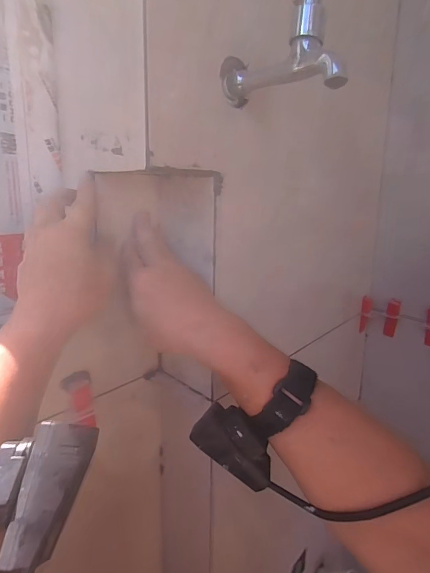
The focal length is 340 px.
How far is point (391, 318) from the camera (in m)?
0.675
